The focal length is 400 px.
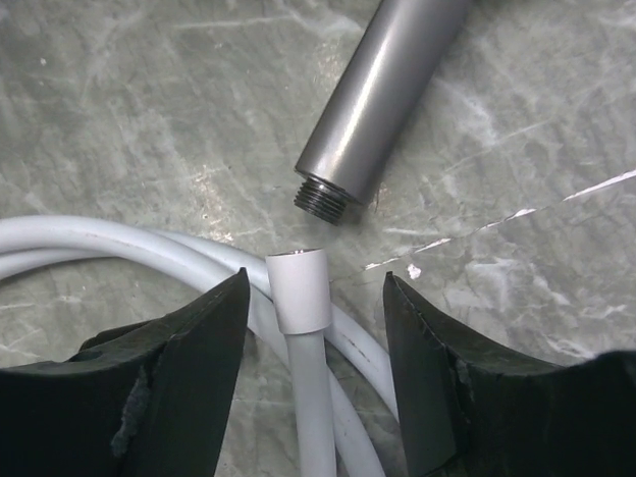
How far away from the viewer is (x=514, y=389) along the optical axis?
0.044m

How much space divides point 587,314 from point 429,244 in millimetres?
76

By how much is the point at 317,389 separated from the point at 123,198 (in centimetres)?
12.8

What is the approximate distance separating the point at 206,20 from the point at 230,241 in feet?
0.359

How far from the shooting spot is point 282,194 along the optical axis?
0.188 m

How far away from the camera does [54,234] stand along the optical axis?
0.174m

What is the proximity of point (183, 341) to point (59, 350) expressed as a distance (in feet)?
0.472

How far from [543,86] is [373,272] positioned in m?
0.117

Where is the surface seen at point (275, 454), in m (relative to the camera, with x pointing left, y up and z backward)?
(0.019, -0.097, -0.180)

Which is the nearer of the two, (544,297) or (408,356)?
(408,356)

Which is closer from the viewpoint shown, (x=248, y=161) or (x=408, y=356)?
(x=408, y=356)

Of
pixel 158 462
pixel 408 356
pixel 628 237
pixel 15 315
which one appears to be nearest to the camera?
pixel 158 462

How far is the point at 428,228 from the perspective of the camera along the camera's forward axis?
0.181 metres

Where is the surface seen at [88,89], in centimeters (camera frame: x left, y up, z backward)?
(11.4, 7.4, -19.9)

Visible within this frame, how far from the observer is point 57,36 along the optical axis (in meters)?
0.202

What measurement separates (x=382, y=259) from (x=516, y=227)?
2.44 inches

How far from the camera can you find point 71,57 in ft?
0.659

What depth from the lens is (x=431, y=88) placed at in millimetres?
185

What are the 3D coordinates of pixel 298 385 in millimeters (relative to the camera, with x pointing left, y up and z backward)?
(7, -54, -148)

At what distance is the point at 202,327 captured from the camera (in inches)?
3.82

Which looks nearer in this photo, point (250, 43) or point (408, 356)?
point (408, 356)

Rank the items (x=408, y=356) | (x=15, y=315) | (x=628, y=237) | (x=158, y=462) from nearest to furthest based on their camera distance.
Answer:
(x=158, y=462) < (x=408, y=356) < (x=628, y=237) < (x=15, y=315)

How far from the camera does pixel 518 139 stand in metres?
0.180
